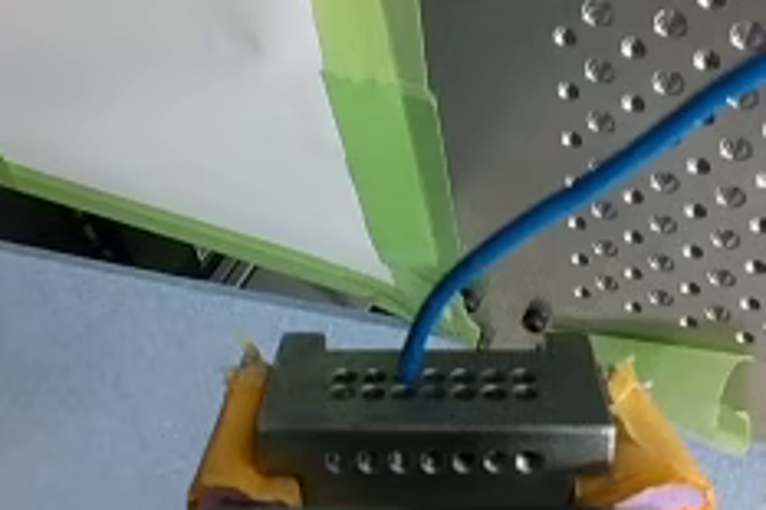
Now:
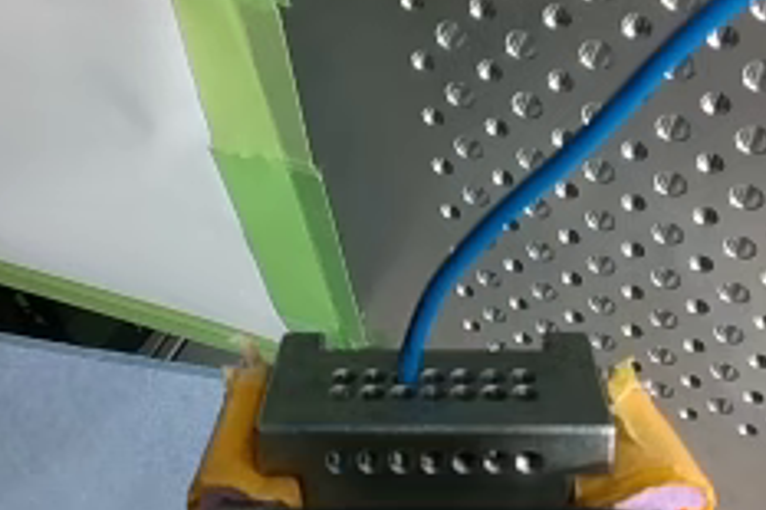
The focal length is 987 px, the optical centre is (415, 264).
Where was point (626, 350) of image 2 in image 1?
[745, 287]
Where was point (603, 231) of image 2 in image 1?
[736, 161]
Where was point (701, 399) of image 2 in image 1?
out of view
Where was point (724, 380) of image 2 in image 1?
out of view
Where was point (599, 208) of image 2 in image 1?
[736, 136]
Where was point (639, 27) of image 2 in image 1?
out of view
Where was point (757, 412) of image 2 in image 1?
out of view
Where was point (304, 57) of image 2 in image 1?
out of view
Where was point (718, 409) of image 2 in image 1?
out of view
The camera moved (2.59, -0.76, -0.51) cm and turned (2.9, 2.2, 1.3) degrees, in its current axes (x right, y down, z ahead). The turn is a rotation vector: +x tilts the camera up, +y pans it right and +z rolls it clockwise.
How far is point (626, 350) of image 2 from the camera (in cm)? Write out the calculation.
In image 1: (745, 287)
Lens distortion: small
Without the rotation = (745, 287) rotated by (-2.9, -2.2, -1.3) degrees = (705, 330)
Disparity in x = 705 − 626 = 79 px
Pixels from centre = 705 − 415 = 290 px
Depth = (focal length × move right − pixels from centre × move ahead) ÷ disparity = (987 × 2.59 − 290 × (-0.51)) ÷ 79 = (2556.33 − (-147.9)) ÷ 79 = 2704.23 ÷ 79 = 34.2 cm
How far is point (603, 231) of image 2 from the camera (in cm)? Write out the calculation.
In image 1: (736, 161)
Lens distortion: small
Without the rotation = (736, 161) rotated by (-2.9, -2.2, -1.3) degrees = (692, 205)
Disparity in x = 692 − 603 = 89 px
Pixels from centre = 692 − 415 = 277 px
Depth = (focal length × move right − pixels from centre × move ahead) ÷ disparity = (987 × 2.59 − 277 × (-0.51)) ÷ 89 = (2556.33 − (-141.27)) ÷ 89 = 2697.6 ÷ 89 = 30.3 cm
